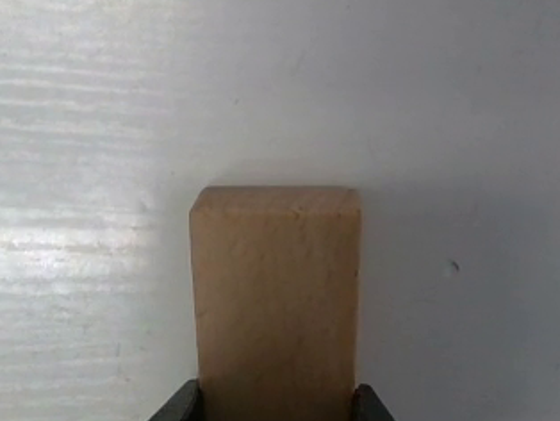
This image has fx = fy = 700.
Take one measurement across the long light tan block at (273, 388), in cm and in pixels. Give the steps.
True size ≈ 2.9 cm
Edge pixels: (202, 388), (352, 388)
Size in the image = 352 - 202 = 150 px
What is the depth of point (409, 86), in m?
0.127
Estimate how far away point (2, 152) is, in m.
0.129
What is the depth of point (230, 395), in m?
0.134
